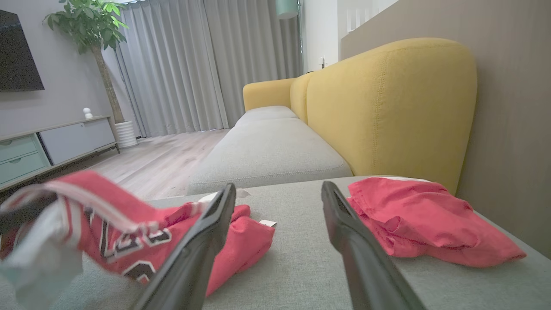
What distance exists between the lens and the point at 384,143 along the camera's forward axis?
602 millimetres

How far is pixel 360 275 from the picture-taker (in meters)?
0.065

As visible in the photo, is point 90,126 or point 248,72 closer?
point 90,126

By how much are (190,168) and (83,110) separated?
1892mm

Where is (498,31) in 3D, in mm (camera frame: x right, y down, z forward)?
(561, -355, 496)

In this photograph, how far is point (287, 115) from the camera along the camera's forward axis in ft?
6.036

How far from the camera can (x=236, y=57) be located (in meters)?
3.393

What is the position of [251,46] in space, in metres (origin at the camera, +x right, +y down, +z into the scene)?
(-0.385, -1.994, 3.347)

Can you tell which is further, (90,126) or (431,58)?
(90,126)

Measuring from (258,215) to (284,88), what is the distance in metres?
2.631

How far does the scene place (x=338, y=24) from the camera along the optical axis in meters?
1.614

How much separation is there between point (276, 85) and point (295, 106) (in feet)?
2.649

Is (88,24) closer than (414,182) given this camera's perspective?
No

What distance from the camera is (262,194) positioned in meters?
0.457

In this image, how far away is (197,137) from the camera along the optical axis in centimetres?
312.5

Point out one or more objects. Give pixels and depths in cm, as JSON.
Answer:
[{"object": "crumpled red jersey", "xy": [129, 232], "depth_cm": 22.5}]

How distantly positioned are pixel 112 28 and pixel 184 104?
1.320 metres

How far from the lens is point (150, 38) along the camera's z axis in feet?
10.592
